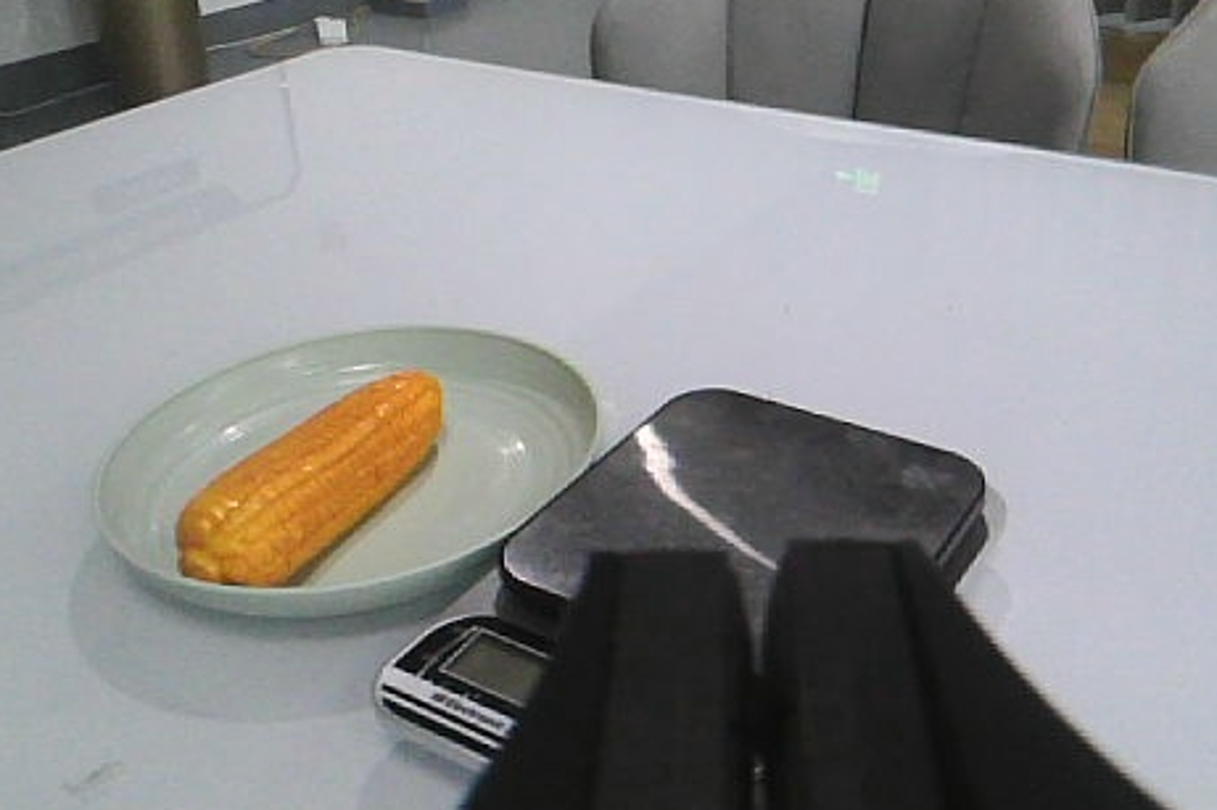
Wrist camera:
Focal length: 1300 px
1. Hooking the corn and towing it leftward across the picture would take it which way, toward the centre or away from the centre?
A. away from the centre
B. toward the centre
A
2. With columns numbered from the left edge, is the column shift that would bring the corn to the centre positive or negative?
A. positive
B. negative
A
